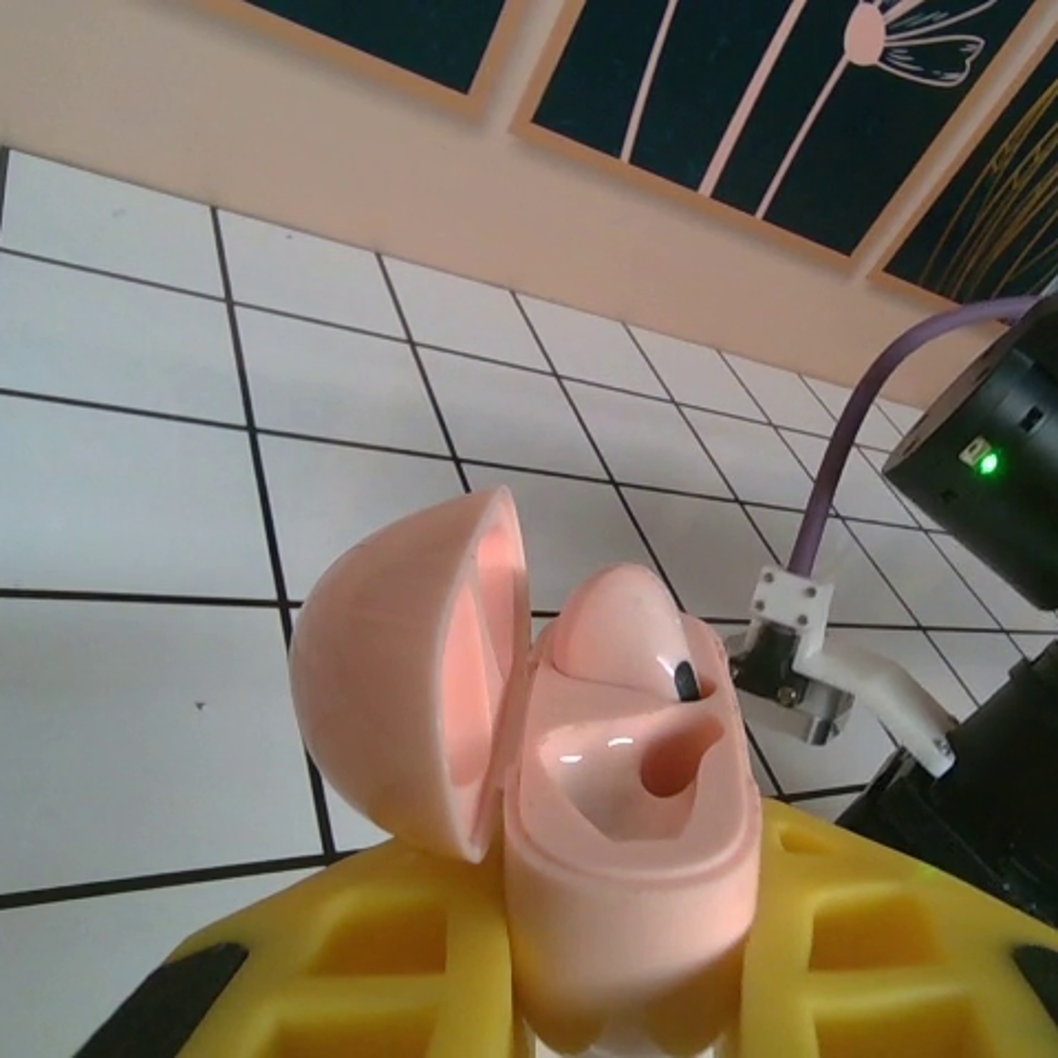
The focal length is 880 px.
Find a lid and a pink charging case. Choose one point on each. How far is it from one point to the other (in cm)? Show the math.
Lid: at (411, 644), depth ≈ 6.3 cm
Pink charging case: at (463, 737), depth ≈ 6.6 cm
Offset in the image plane ≈ 0.8 cm
Depth offset = 6.6 − 6.3 = 0.3 cm
Total distance = √(offset in the image plane² + depth offset²) = √(0.8² + 0.3²) = 0.9 cm
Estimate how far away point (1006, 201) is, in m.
0.734
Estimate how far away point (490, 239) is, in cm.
58.2
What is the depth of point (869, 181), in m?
0.664
